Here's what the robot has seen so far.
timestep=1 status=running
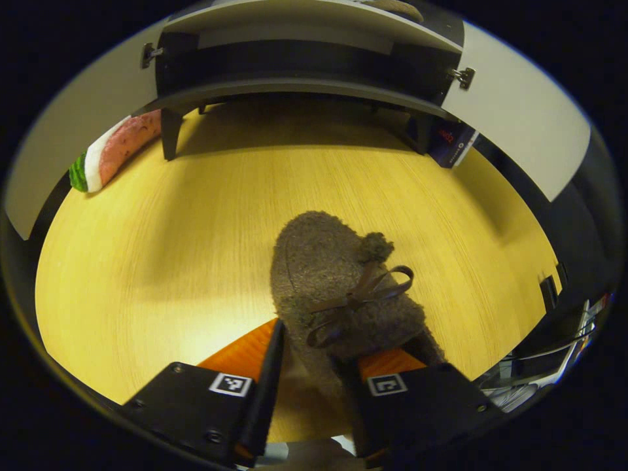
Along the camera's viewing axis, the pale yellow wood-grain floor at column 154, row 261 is 16.5 cm out.
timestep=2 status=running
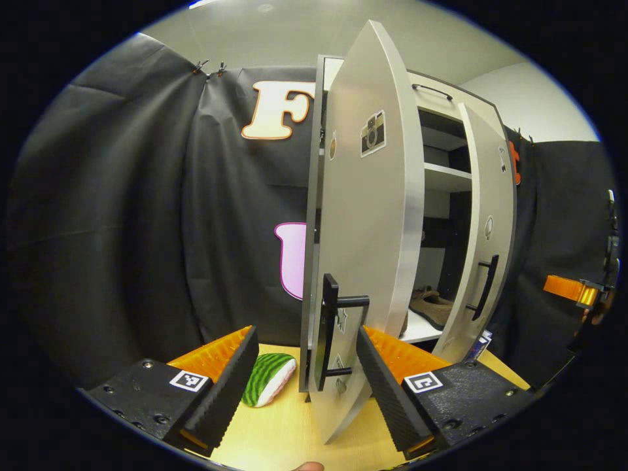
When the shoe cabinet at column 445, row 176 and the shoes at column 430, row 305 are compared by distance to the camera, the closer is the shoe cabinet.
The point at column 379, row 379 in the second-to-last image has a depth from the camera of 6.5 cm.
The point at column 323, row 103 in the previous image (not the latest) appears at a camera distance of 47.5 cm.
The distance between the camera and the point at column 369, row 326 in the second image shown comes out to 13.7 cm.
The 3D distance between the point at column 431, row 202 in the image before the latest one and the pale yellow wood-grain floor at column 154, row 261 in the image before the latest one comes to 35.6 cm.
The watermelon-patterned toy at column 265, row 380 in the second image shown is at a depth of 44.2 cm.
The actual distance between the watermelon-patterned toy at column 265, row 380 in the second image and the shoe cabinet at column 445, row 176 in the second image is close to 76.3 cm.
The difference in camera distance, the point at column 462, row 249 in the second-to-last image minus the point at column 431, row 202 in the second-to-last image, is -4.2 cm.
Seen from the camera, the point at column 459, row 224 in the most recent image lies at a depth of 58.0 cm.
